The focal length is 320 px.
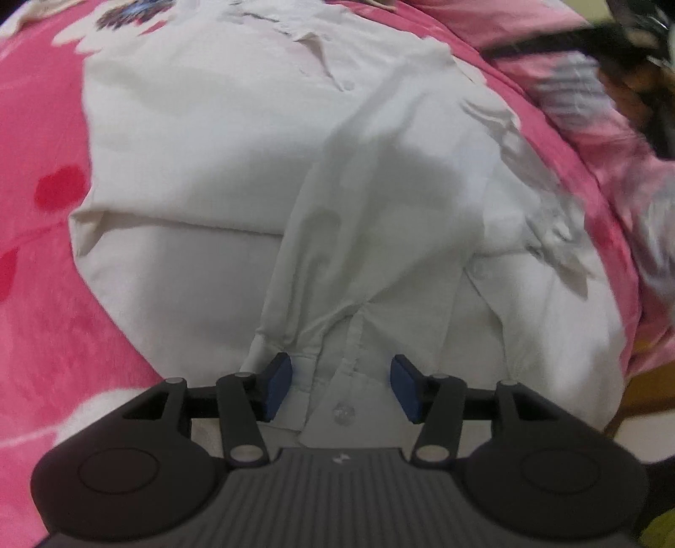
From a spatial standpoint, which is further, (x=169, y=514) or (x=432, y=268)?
(x=432, y=268)

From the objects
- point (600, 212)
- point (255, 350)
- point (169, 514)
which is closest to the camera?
point (169, 514)

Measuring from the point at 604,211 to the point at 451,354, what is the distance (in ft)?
1.30

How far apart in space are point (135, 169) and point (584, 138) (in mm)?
576

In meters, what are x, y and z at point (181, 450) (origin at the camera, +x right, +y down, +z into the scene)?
(-0.036, 0.035, 0.056)

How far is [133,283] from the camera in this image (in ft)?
0.44

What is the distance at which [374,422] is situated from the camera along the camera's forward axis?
160 mm

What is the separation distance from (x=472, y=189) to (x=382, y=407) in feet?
0.60

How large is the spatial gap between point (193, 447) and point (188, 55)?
0.30m

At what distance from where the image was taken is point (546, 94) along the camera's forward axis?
35.8 centimetres

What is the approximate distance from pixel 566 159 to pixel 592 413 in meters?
0.35

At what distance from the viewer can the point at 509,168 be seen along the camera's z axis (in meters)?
0.27

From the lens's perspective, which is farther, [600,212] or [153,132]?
[600,212]

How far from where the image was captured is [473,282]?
20.9cm

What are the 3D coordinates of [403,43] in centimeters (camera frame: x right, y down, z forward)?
(7.5, -30.5, 29.7)

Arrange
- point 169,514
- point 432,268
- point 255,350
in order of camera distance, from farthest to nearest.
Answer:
point 432,268 > point 255,350 > point 169,514

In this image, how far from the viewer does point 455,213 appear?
8.56 inches

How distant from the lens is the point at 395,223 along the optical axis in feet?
0.65

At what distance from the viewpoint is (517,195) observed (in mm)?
257

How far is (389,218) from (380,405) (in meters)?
0.12

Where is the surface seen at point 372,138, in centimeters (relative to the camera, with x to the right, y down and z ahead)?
(2.2, -11.2, 21.4)

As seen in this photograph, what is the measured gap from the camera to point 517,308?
21.0 cm
